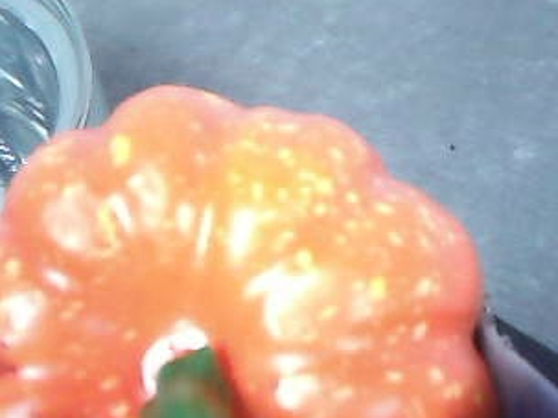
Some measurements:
Looking through the camera, the pumpkin at (x=216, y=365) is about four inches away.
Measured from the camera, the spot at pixel (x=367, y=227) is five inches away.
The spot at pixel (x=50, y=179) appears at a camera distance of five inches.
Looking through the camera, the spot at pixel (x=321, y=245) is about five inches away.
The distance from the camera to the spot at pixel (x=174, y=325) is five inches.
The distance between the lens and the spot at pixel (x=446, y=315) is five inches.
